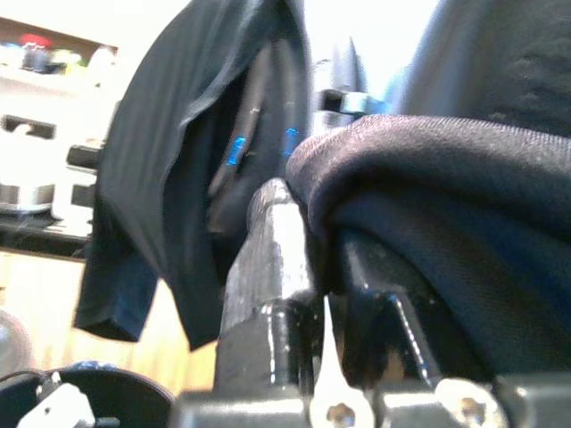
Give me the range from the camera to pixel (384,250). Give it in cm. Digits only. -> 6
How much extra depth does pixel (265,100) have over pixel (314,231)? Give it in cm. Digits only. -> 26
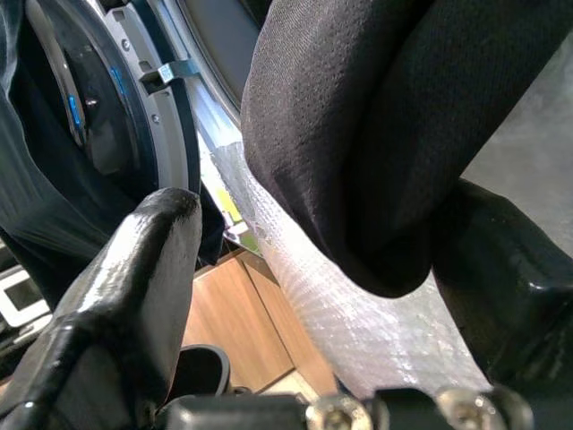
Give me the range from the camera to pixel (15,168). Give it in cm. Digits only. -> 41
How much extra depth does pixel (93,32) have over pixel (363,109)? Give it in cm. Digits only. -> 30
